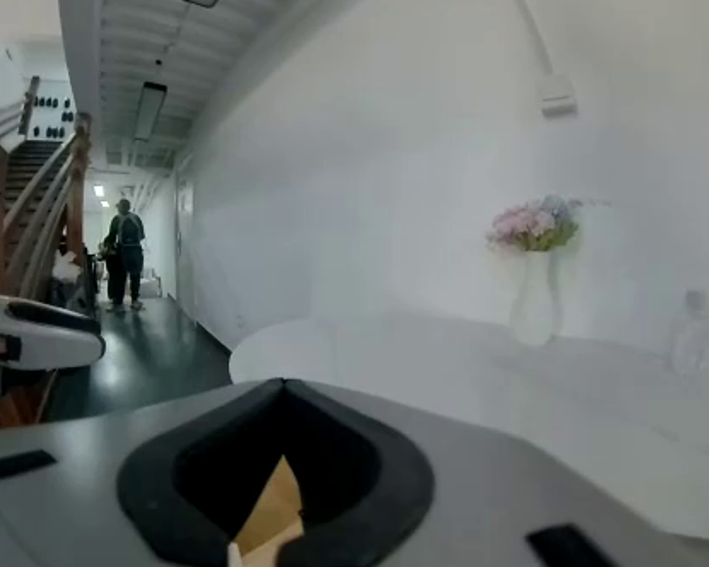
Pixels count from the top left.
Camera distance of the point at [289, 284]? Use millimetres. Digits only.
1318
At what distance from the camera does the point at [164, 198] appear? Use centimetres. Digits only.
344.9
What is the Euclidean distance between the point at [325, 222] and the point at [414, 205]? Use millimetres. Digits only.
425
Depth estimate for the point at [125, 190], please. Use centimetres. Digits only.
341.3
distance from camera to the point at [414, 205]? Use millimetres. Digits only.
827
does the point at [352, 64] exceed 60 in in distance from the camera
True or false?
False.
